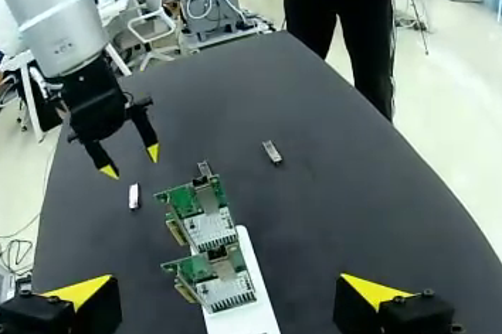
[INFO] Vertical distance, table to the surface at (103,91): 198 millimeters.
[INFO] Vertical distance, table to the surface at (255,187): 0 millimeters.
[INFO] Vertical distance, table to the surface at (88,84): 215 millimeters.
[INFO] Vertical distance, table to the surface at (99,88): 204 millimeters.
